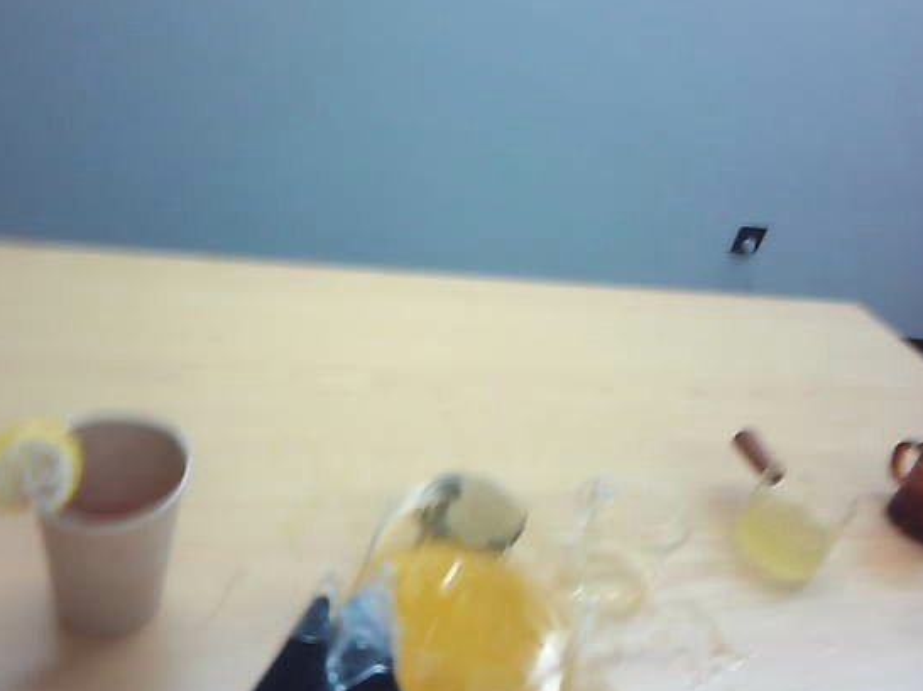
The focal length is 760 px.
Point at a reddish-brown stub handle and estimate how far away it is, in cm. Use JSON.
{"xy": [748, 445], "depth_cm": 57.6}
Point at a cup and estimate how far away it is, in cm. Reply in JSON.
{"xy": [110, 539], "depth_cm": 34.5}
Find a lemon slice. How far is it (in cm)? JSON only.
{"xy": [27, 467], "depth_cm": 35.5}
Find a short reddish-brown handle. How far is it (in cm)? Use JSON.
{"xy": [901, 446], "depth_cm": 61.8}
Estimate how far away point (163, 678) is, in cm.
38.4
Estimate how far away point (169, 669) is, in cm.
38.8
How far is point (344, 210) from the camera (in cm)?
190.9
